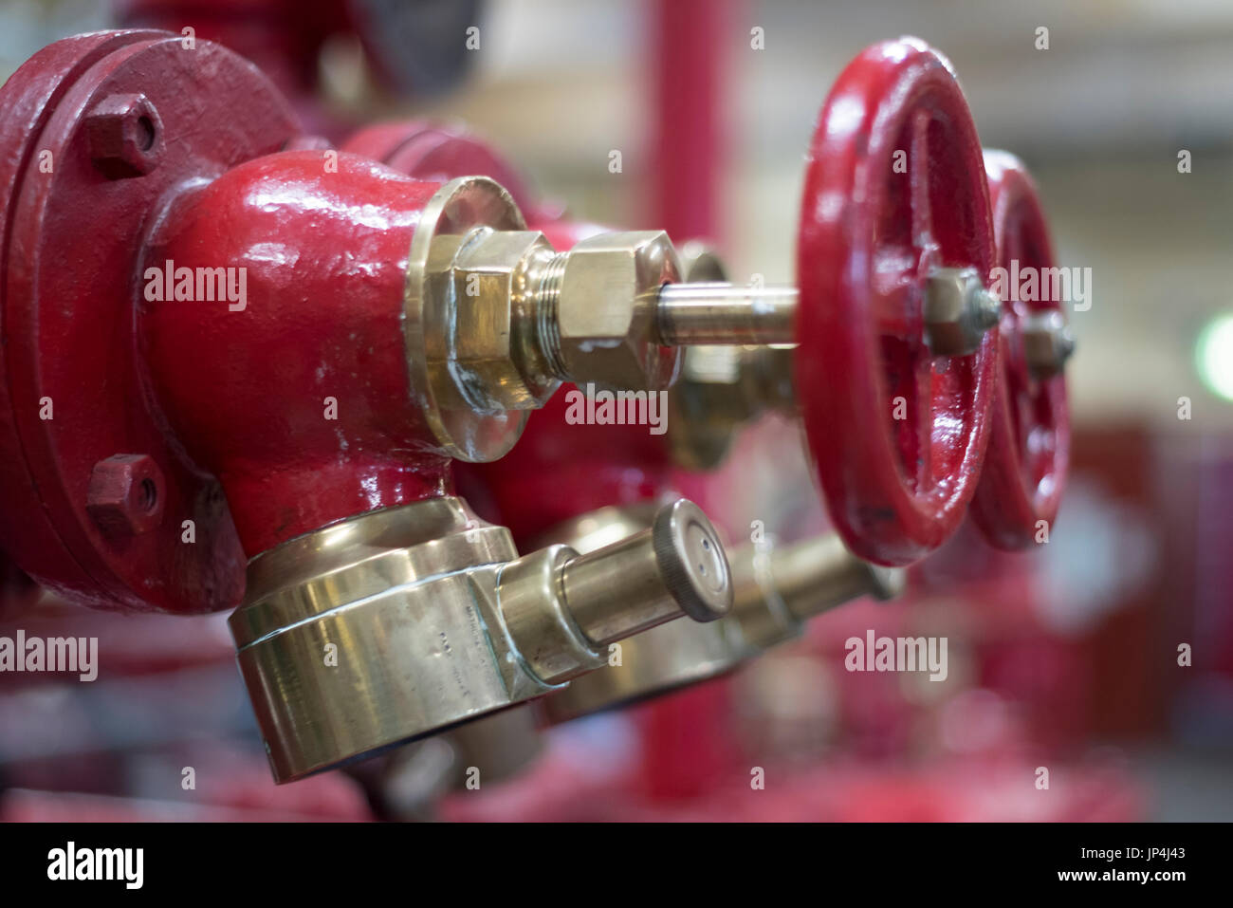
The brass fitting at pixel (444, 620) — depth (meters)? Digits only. 0.57
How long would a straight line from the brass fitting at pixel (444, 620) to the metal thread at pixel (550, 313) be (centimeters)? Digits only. 10
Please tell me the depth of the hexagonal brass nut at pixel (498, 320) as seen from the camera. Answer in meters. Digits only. 0.58
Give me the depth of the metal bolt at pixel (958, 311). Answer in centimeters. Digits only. 56
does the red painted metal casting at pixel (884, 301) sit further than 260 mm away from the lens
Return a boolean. True
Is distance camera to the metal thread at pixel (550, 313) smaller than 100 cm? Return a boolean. True
